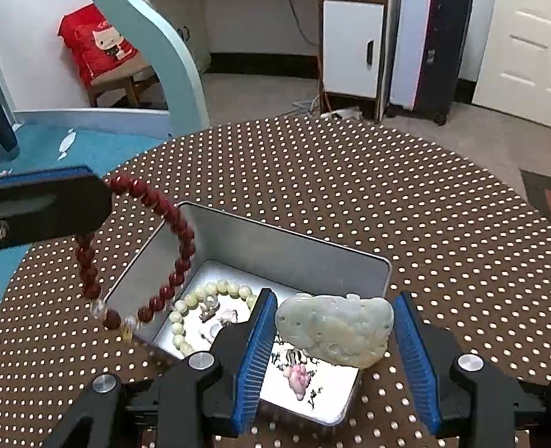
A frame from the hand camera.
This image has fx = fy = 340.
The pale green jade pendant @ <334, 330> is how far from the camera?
about 11.5 cm

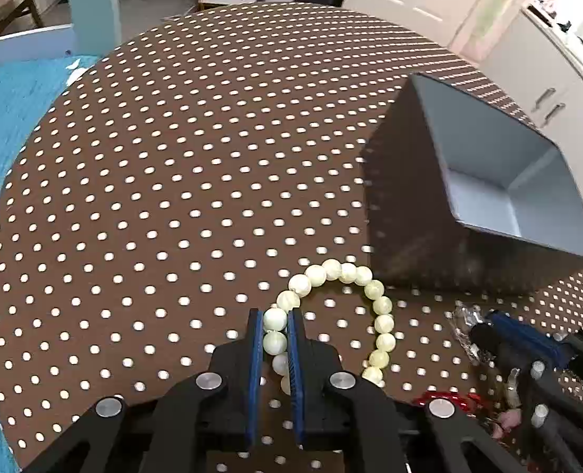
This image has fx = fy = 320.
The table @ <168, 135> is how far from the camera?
about 17.2 cm

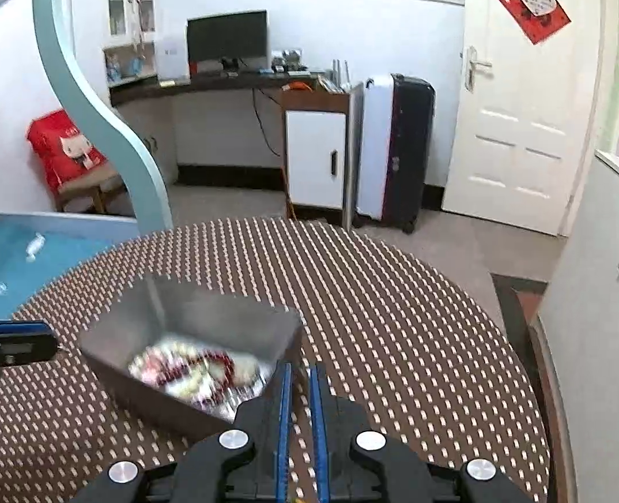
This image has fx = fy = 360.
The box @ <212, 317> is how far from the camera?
about 28.3 cm

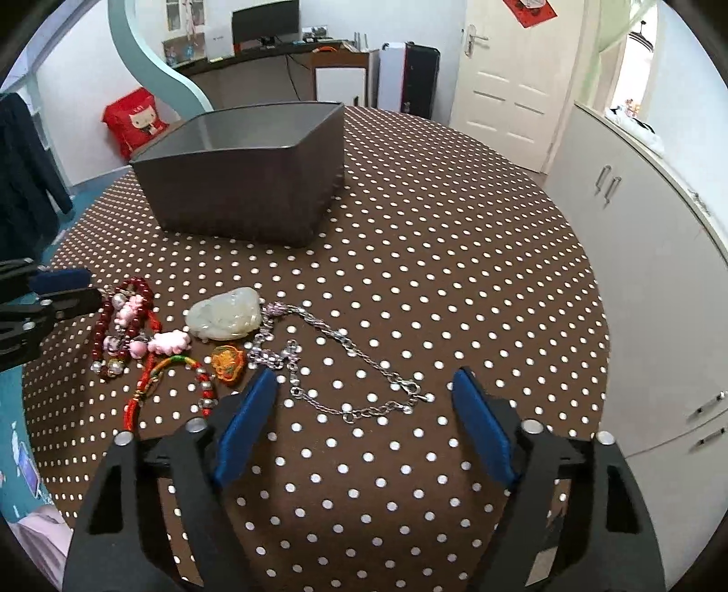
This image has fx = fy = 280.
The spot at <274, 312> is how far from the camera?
about 14.3 cm

